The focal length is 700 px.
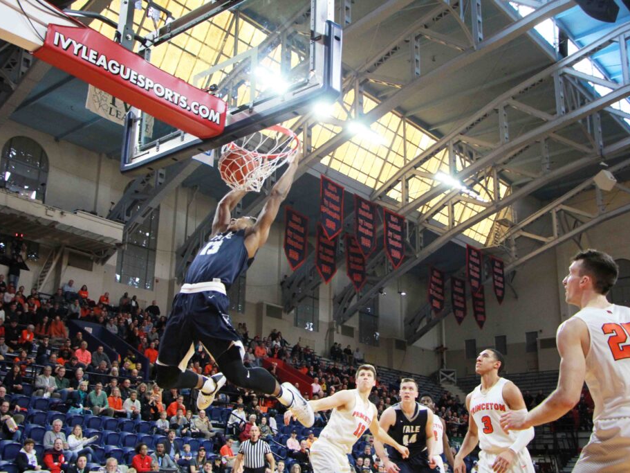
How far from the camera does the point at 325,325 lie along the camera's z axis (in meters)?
31.5

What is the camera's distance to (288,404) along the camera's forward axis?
6138 millimetres

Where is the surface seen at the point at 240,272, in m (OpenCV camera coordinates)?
(-0.67, 0.32, 6.33)

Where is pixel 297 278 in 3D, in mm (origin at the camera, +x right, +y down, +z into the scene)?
(-722, 1731, 29383)

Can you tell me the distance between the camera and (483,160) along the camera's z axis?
82.6 feet

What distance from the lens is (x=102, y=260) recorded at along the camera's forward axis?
23310 millimetres

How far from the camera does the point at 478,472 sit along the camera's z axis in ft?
24.7

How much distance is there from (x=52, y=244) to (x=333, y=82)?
17521 millimetres

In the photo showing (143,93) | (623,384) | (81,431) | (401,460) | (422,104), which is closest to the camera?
(623,384)

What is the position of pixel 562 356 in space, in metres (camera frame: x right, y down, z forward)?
(1.35, 0.65, 3.88)

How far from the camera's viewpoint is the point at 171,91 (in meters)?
7.44

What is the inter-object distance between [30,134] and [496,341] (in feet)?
81.6

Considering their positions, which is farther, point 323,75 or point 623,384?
point 323,75

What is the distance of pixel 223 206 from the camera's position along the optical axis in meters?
6.69

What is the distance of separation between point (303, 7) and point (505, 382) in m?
14.3

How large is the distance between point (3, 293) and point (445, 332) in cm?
2520

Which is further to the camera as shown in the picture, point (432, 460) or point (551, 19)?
point (551, 19)

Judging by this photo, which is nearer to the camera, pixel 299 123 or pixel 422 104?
pixel 299 123

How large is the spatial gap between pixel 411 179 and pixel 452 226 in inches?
122

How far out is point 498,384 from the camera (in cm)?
756

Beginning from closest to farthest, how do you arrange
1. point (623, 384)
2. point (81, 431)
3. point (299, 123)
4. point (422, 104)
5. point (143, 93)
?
1. point (623, 384)
2. point (143, 93)
3. point (81, 431)
4. point (299, 123)
5. point (422, 104)

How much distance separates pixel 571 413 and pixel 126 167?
78.4 feet

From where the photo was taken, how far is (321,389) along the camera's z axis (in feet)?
76.5
